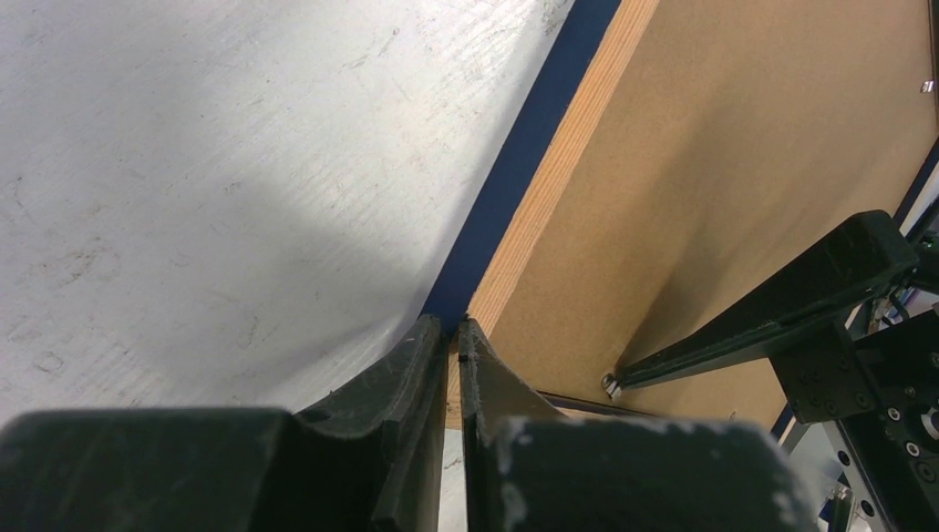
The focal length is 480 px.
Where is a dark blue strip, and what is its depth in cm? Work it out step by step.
Location: (581, 32)
Endpoints: (501, 151), (536, 168)
Span in pixels = sqrt((536 - 501)^2 + (168 - 151)^2) = 39 px
True span ≈ 1.3 cm
Distance = focal length * true span / span in pixels = 480 * 1.3 / 39 = 16.0 cm
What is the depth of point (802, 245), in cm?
32.2
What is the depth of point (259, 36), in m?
0.107
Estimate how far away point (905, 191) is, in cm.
43.1
